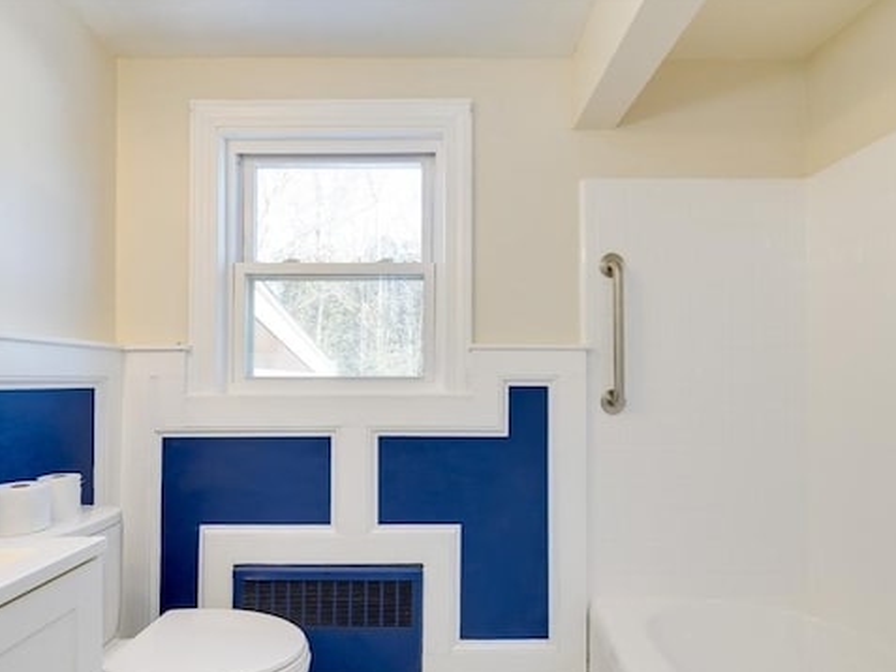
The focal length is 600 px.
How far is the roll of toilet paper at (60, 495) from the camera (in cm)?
147.6
